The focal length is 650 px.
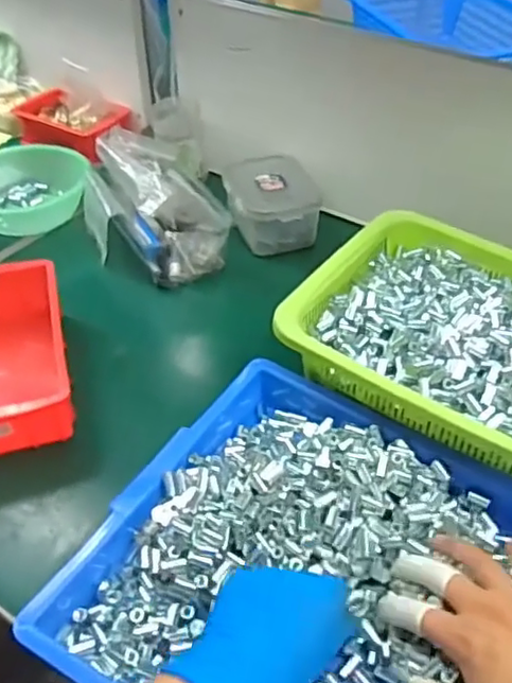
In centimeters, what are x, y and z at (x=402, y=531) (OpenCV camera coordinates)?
(10.7, 13.9, 47.0)

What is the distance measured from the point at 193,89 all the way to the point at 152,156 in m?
0.116

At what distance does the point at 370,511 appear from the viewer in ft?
1.557

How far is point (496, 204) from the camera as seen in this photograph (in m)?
0.891

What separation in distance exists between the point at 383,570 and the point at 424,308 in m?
0.230

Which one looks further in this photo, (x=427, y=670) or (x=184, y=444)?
(x=184, y=444)

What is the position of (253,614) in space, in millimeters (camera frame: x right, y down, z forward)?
(-1, 167, 395)

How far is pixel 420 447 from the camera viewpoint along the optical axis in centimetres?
51.4

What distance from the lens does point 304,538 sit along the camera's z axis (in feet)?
1.510

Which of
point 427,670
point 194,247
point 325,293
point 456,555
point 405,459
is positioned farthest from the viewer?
point 194,247

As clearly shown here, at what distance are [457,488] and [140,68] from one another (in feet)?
2.216

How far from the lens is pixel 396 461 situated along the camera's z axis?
49.8 cm

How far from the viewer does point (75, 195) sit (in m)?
0.789

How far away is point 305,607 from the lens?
1.319 ft

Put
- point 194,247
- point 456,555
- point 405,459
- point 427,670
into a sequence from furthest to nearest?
point 194,247 → point 405,459 → point 456,555 → point 427,670

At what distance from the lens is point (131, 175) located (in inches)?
27.74

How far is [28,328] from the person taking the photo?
2.124ft

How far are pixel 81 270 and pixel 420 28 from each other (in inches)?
32.99

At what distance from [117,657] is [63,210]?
53.9 centimetres

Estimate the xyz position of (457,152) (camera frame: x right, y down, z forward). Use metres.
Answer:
(0.274, -0.257, 0.882)

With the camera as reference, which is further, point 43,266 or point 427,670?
point 43,266

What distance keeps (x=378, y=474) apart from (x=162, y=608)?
18.2 cm
